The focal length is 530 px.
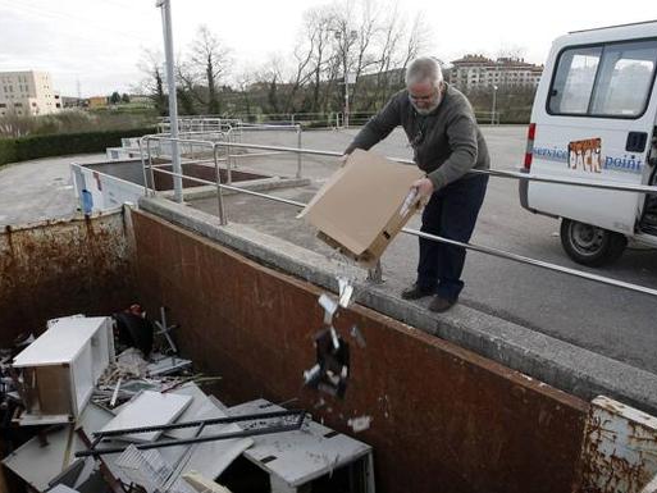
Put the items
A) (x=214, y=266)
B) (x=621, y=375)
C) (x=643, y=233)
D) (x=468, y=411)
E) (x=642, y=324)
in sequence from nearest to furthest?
(x=621, y=375), (x=468, y=411), (x=642, y=324), (x=643, y=233), (x=214, y=266)

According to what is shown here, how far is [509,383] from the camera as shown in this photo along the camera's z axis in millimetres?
2786

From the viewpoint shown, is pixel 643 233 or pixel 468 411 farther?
pixel 643 233

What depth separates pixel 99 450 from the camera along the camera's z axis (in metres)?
4.33

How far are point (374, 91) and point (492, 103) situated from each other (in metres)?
15.6

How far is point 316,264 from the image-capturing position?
419cm

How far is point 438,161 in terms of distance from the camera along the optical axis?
322 cm

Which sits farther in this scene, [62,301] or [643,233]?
[62,301]

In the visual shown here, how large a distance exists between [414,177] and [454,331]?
0.94 meters

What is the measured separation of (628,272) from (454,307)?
8.19 ft

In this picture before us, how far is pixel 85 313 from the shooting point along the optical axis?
7.38 meters

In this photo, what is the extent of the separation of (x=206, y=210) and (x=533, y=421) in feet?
17.7

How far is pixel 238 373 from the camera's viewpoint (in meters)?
5.42

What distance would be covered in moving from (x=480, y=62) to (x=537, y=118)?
59.1 m

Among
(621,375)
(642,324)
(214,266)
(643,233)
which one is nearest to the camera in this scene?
(621,375)

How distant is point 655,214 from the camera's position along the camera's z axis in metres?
4.79

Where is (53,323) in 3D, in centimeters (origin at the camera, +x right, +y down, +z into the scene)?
(-311, 87, 594)

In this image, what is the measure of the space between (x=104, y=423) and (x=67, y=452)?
0.42 metres

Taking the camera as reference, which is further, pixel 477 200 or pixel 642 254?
pixel 642 254

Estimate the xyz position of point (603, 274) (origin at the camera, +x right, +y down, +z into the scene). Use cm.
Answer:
(249, 25, 488)

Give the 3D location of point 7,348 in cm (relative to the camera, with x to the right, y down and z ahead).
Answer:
(-417, 133, 680)

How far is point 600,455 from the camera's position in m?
2.39

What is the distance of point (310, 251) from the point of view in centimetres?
452
